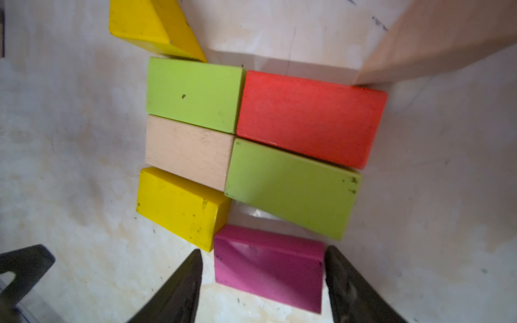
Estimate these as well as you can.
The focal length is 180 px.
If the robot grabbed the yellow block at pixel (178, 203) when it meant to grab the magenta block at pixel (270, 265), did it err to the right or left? left
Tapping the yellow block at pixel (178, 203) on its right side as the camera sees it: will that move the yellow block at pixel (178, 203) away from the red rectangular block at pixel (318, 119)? yes
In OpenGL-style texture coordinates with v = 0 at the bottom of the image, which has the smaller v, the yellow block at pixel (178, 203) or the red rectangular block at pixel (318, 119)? the yellow block
